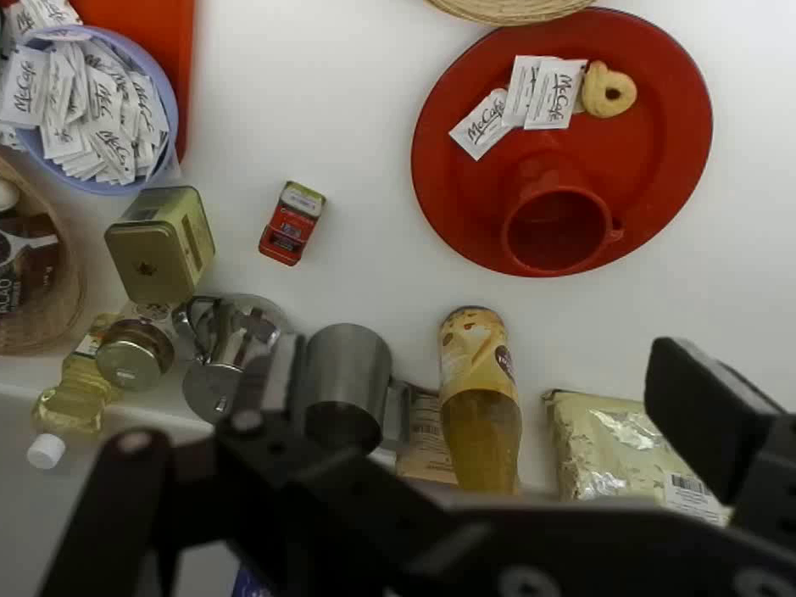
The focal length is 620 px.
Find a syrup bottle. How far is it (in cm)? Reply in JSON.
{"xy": [478, 402], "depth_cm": 56.8}
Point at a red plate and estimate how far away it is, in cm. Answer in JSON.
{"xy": [669, 157], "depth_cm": 55.3}
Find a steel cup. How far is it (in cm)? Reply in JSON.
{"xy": [347, 377], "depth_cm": 66.5}
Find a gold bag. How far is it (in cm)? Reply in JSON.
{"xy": [618, 448], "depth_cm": 70.4}
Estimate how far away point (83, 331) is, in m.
0.78
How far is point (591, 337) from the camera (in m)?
0.70
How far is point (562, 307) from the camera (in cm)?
67.8
